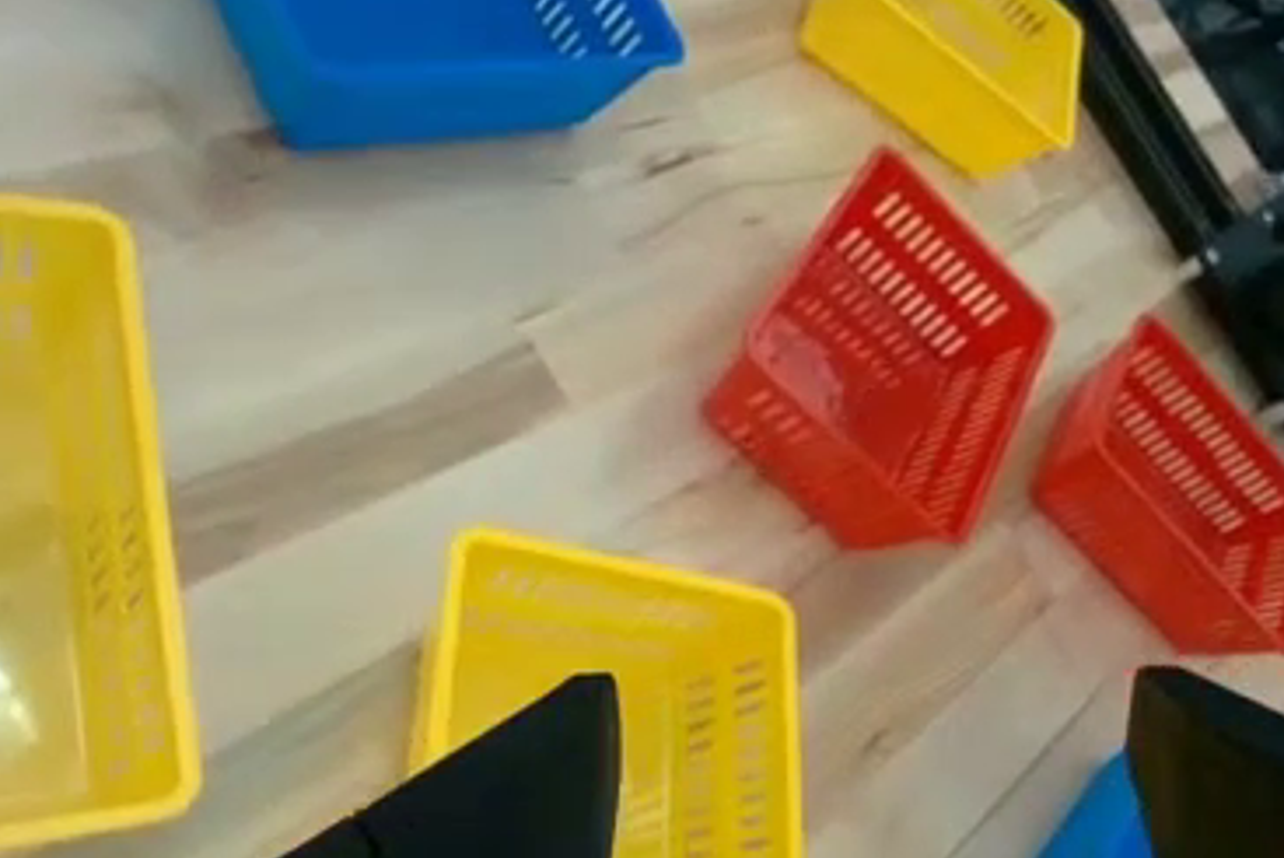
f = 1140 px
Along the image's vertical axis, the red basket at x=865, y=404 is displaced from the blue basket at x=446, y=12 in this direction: down.
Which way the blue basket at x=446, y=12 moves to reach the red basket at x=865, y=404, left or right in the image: right.
